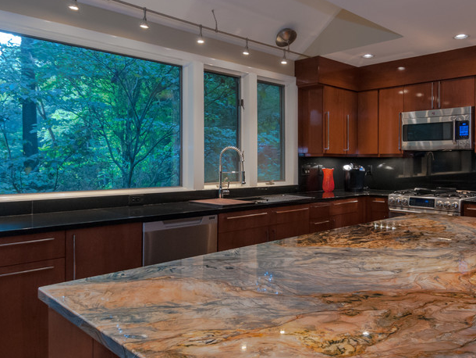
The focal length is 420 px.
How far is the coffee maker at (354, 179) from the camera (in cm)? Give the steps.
Opposite edges: (353, 163), (353, 191)
Actual size ≈ 33.7 cm
Apparent size = 191 - 163 = 28 px
Depth = focal length * actual size / apparent size = 420 * 33.7 / 28 = 505.5 cm
